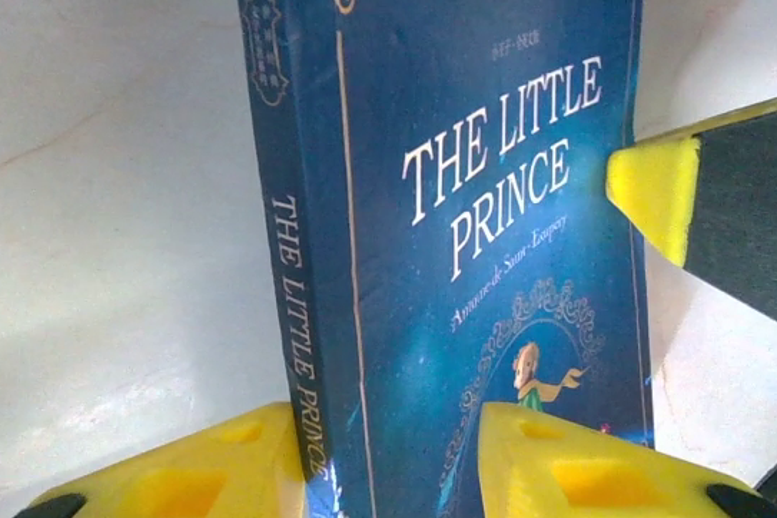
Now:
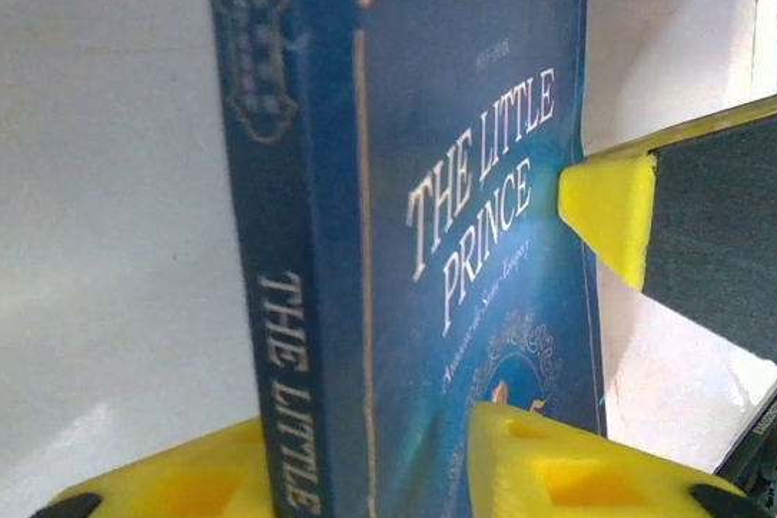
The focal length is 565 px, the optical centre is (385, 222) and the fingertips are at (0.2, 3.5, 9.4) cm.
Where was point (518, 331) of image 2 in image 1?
[553, 299]
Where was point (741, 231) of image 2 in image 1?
out of view
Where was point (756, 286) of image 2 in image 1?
out of view
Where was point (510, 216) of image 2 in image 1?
[541, 191]
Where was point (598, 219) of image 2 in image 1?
[643, 199]
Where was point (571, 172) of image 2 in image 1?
[620, 155]
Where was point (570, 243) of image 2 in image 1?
[617, 224]
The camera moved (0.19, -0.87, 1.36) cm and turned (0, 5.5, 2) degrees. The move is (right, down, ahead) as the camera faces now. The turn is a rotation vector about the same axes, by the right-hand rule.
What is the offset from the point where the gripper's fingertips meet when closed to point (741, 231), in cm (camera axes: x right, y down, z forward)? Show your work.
In image 1: out of view, so can't triangulate
Estimated depth ≈ 11.8 cm
Right of the camera = (x − centre x) × depth ÷ focal length = (741 − 385) × 11.8 ÷ 565 = 7.4 cm
Down from the camera = (y − centre y) × depth ÷ focal length = (231 − 222) × 11.8 ÷ 565 = 0.2 cm
Offset = (right, down, depth) − fingertips = (7.4, 0.2, 11.8) − (0.2, 3.5, 9.4) = (7.2, -3.3, 2.4) cm
Is that point where the fingertips would close? no
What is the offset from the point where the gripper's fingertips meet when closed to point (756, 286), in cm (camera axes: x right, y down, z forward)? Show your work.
In image 1: out of view, so can't triangulate
Estimated depth ≈ 12.0 cm
Right of the camera = (x − centre x) × depth ÷ focal length = (756 − 385) × 12.0 ÷ 565 = 7.9 cm
Down from the camera = (y − centre y) × depth ÷ focal length = (286 − 222) × 12.0 ÷ 565 = 1.4 cm
Offset = (right, down, depth) − fingertips = (7.9, 1.4, 12.0) − (0.2, 3.5, 9.4) = (7.7, -2.1, 2.6) cm
Is that point where the fingertips would close? no
